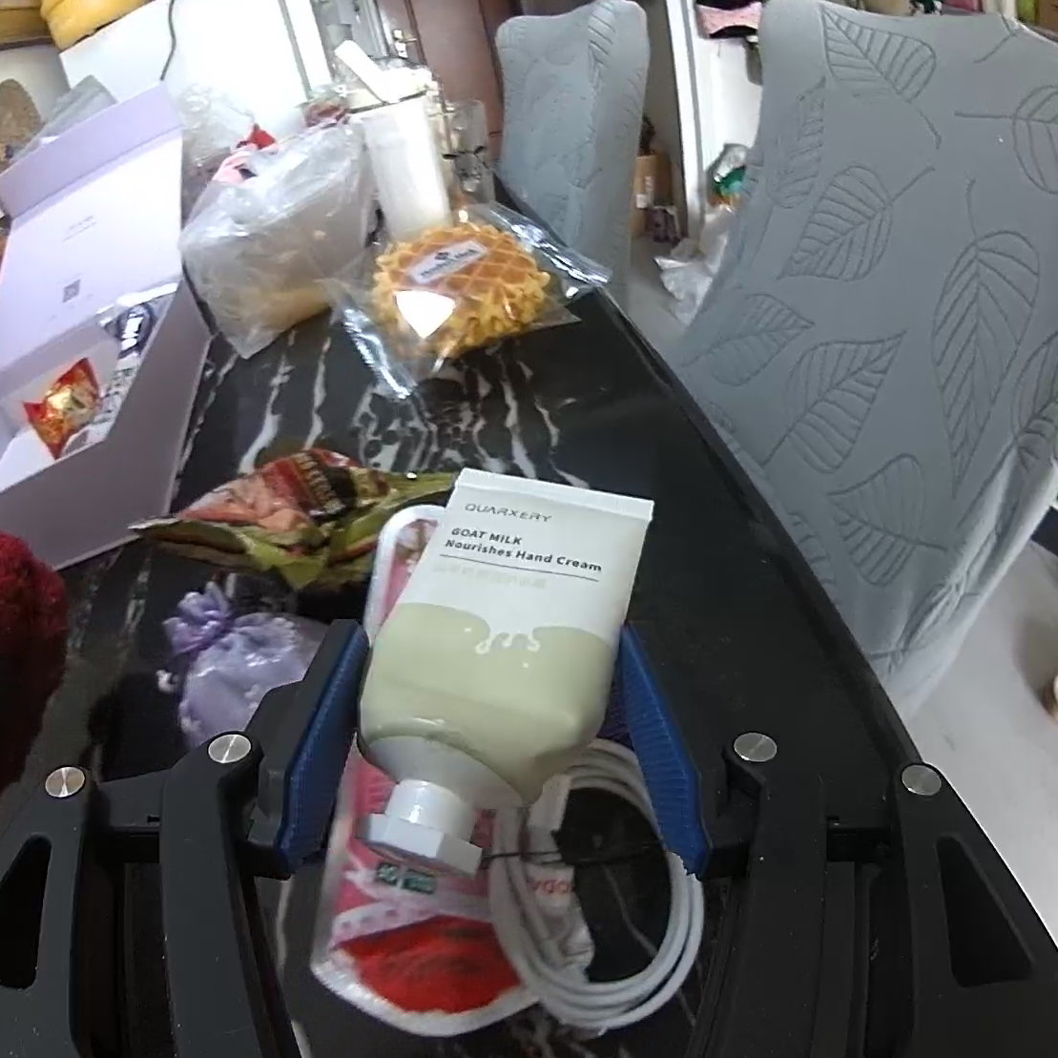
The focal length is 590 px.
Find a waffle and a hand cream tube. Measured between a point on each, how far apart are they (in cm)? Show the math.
Waffle: pixel (496, 288), depth ≈ 27.3 cm
Hand cream tube: pixel (491, 667), depth ≈ 10.4 cm
Difference in the image plane ≈ 12.6 cm
Depth difference = 27.3 − 10.4 = 16.9 cm
Straight-line distance = √(difference in the image plane² + depth difference²) = √(12.6² + 16.9²) = 21.1 cm
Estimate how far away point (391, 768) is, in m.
0.089
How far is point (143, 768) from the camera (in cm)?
16.7
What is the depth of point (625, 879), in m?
0.123
